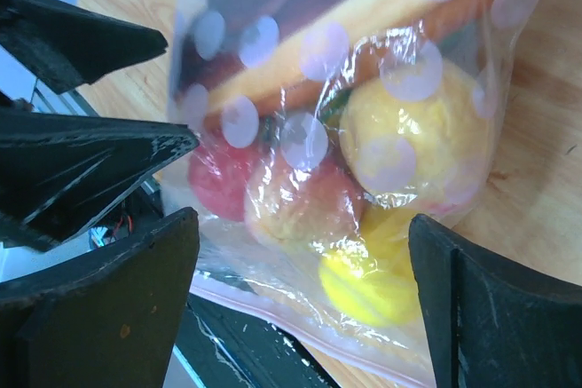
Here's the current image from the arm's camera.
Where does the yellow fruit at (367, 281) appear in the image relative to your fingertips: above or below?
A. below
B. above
A. below

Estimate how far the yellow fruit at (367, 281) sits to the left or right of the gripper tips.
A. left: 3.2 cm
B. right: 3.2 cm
B. right: 3.2 cm

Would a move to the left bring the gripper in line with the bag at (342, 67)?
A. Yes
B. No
B. No

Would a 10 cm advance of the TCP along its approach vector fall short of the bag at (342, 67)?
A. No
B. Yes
A. No

